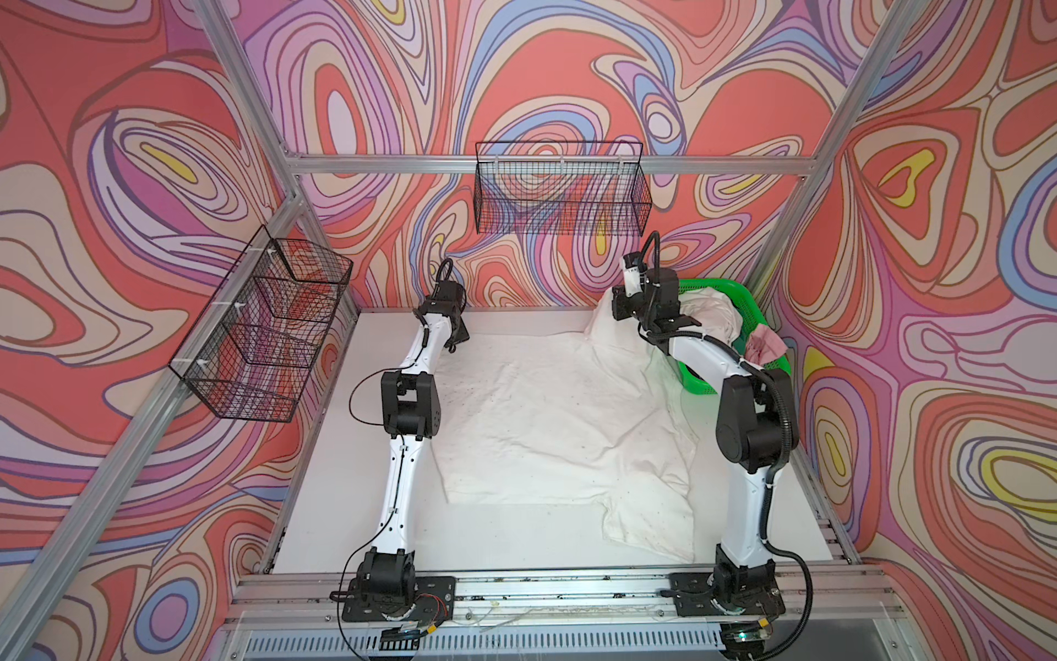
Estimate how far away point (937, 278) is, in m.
0.661
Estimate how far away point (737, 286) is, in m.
1.194
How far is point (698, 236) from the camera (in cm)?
110.0
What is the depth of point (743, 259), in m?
1.165
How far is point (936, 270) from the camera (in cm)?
65.7
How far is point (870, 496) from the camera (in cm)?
80.5
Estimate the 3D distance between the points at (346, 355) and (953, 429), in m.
1.301
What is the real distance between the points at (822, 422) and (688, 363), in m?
0.475
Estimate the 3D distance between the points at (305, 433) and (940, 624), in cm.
131.4
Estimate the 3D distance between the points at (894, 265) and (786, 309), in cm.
32.6
